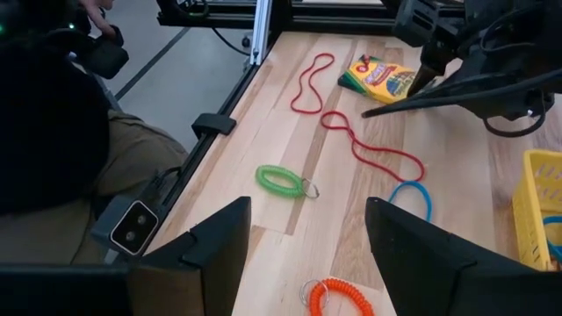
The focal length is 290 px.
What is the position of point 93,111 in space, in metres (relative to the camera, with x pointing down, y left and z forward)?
(-0.082, 0.319, 0.482)

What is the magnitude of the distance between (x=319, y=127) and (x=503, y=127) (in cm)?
21.3

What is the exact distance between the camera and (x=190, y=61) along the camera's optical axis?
82.64 inches

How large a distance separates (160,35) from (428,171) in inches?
104.71

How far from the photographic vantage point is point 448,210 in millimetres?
277

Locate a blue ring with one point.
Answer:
[411, 197]

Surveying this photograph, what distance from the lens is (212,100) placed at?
1770mm

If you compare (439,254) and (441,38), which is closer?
(439,254)

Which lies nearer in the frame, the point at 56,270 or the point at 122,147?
the point at 56,270

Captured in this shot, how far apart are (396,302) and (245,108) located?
357 millimetres

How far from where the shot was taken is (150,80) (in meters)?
2.013

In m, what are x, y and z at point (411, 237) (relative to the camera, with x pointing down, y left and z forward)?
(0.020, -0.034, 0.074)

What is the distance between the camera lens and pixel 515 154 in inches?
12.02

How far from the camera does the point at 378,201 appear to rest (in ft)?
0.329

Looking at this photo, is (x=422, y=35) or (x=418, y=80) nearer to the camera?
(x=422, y=35)

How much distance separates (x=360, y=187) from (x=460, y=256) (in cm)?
24.9

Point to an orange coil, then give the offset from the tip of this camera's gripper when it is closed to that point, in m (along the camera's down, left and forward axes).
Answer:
(336, 294), offset (0.098, -0.037, 0.135)

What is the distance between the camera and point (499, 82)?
22.5 centimetres

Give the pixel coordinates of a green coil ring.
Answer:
(280,179)

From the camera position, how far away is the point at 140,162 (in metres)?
0.514
